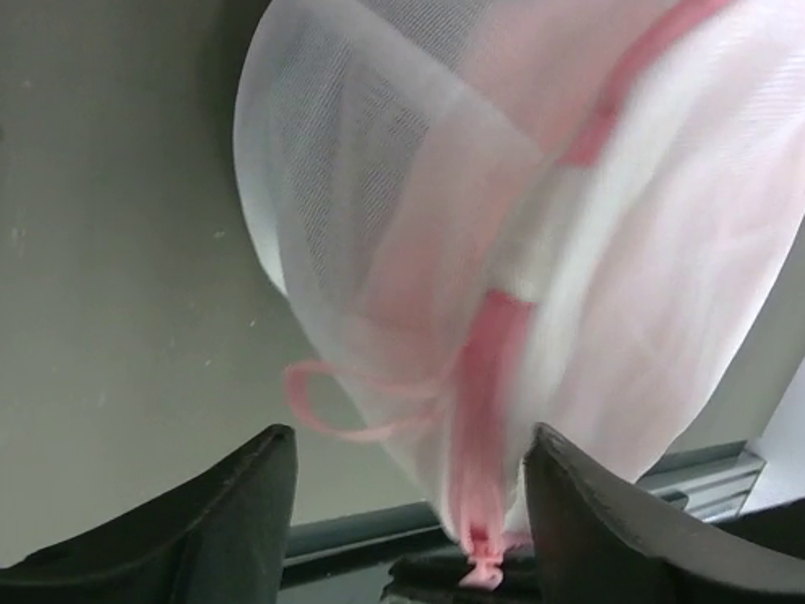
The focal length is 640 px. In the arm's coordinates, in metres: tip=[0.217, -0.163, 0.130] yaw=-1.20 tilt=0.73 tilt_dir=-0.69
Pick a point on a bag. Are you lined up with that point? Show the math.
Bag: at (525, 208)
Going straight down, the gripper lands at: (406, 436)
Error right in the image ~ 0.026 m
Error up in the image ~ 0.052 m
Image right, in the arm's axes = (cos(yaw), sin(yaw)) = (cos(-1.20), sin(-1.20)) = (0.362, -0.932)
Image up, in the arm's axes = (-sin(yaw), cos(yaw)) = (0.932, 0.362)
Move = error right * image right + error up * image up = 0.026 * (0.362, -0.932) + 0.052 * (0.932, 0.362) = (0.058, -0.005) m
Goal = tip + move = (0.217, -0.163) + (0.058, -0.005) = (0.275, -0.168) m
Length of the move = sqrt(0.058**2 + (-0.005)**2) = 0.058 m
Lined up (within 0.02 m)? 0.058 >= 0.02, so no
